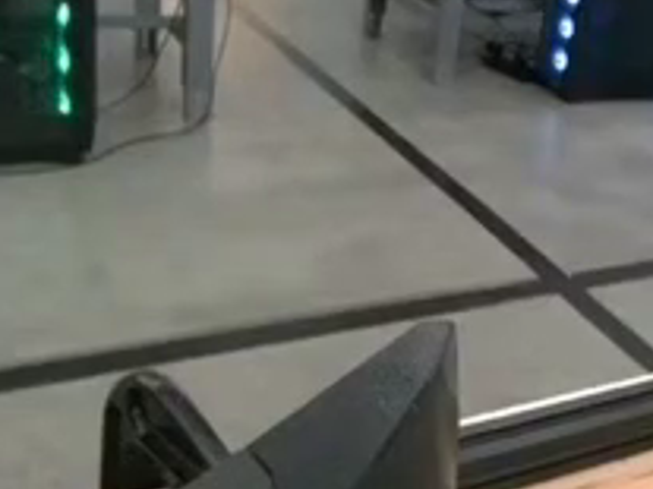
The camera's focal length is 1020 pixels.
> Report the depth value at the spot at pixel (386, 83). Round it.
The spot at pixel (386, 83) sits about 11 feet away.
> How far does the spot at pixel (80, 134) lie from the point of view of this shot? Round it.
Roughly 8 feet from the viewpoint.
> Tell which is farther away: the spot at pixel (143, 162) or the spot at pixel (181, 282).
The spot at pixel (143, 162) is the more distant one.
> How far off is the spot at pixel (181, 282) from the spot at pixel (471, 405)? Round it.
Best guess: 2 feet.
> Could you estimate how far the spot at pixel (14, 247) is from the camera? Round it.
That's 7 feet.
> How far from the camera would you say the spot at pixel (471, 405) is? Round it.
Roughly 6 feet from the viewpoint.
> So how far away from us is the spot at pixel (184, 42) in this picture? Round it.
Somewhere near 9 feet.
> Estimate the distance that separates the spot at pixel (143, 162) and the spot at pixel (184, 42). Round it.
Around 1 foot, point to point.
